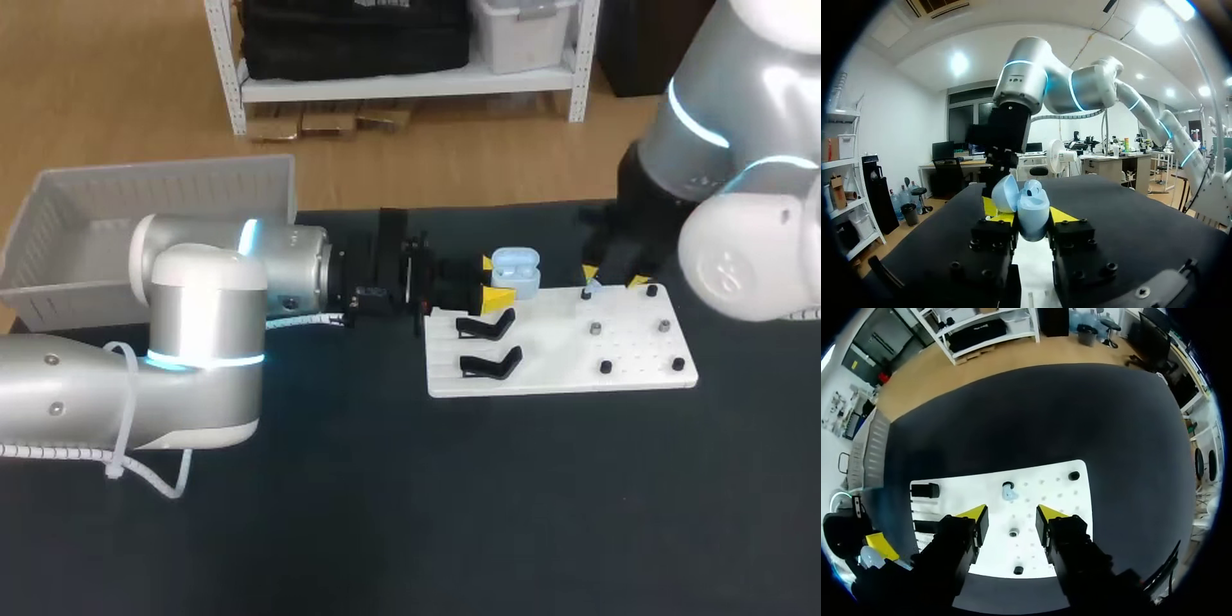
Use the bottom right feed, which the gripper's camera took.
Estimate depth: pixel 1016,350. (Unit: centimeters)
Depth: 126.6 centimeters.

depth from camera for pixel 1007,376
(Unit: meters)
0.224 meters or so.

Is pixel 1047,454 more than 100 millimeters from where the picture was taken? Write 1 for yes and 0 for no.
1

